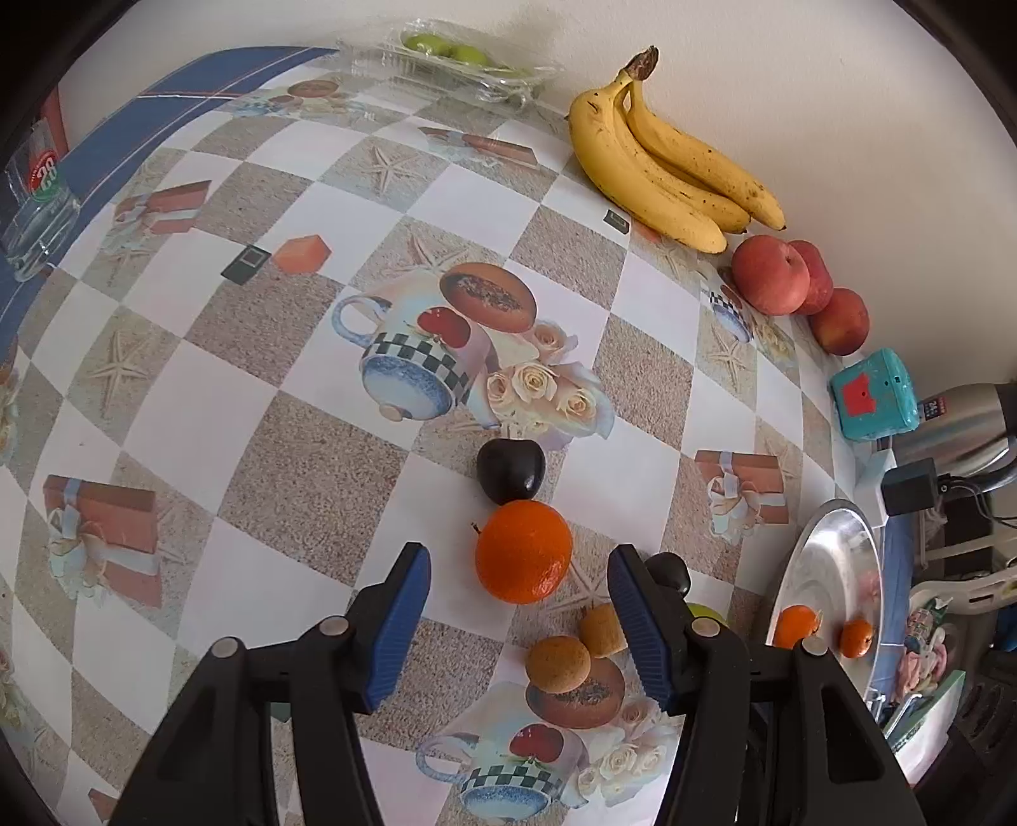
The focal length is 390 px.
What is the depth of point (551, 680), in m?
0.136
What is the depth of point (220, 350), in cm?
14.0
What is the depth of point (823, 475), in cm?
26.3
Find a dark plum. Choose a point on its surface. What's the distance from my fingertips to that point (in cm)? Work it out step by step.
Where the fingertips would meet: pixel (514, 549), depth: about 13.1 cm
Dark plum: pixel (511, 469), depth: about 15.2 cm
Forward = object depth - fingertip depth = 15.2 - 13.1 = 2.1 cm
Right of the fingertips: about -0.1 cm
Down from the fingertips: about -2.6 cm
Total distance = sqrt(forward^2 + right^2 + down^2) = sqrt(2.1^2 + (-0.1)^2 + (-2.6)^2) = 3.3 cm
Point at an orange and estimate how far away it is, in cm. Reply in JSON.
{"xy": [524, 549], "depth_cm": 13.0}
